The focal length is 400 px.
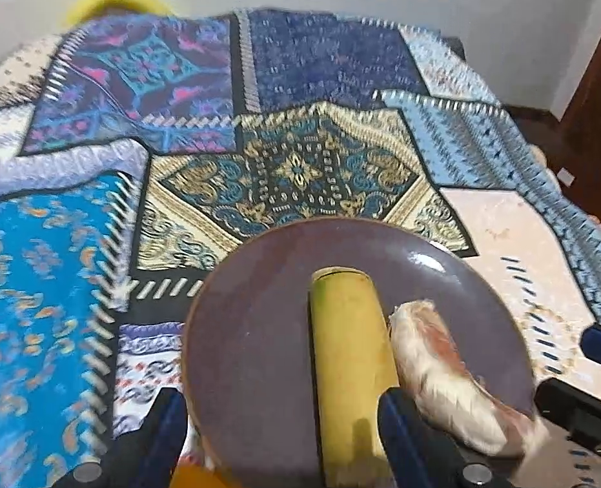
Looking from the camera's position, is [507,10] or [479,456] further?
[507,10]

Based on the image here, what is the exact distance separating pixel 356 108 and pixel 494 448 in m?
0.314

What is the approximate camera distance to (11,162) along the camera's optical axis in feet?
0.857

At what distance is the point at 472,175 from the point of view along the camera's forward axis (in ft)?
1.147

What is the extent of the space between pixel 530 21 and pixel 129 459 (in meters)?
1.966

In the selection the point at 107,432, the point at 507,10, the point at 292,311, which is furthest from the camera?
the point at 507,10

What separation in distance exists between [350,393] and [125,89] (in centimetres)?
33.0

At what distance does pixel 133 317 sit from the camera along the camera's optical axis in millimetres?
205

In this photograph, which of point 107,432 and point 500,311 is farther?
point 500,311

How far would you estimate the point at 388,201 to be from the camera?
11.75 inches

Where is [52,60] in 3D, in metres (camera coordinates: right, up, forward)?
(-0.250, 0.200, 0.321)

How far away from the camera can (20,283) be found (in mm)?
203

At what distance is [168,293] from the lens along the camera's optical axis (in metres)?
0.221

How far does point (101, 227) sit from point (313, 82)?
26.1 centimetres

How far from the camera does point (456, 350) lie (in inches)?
8.31

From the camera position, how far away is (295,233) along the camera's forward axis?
0.798 ft

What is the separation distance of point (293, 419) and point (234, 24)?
0.464m

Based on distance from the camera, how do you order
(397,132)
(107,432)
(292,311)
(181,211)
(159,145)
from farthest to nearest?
(397,132) > (159,145) > (181,211) > (292,311) > (107,432)

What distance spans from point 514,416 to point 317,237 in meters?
0.154

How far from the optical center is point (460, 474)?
66 millimetres

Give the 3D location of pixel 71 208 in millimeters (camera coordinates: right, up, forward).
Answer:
(-158, 29, 243)

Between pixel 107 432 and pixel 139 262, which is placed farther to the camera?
pixel 139 262

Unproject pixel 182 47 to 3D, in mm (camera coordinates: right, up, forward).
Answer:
(-130, 228, 399)
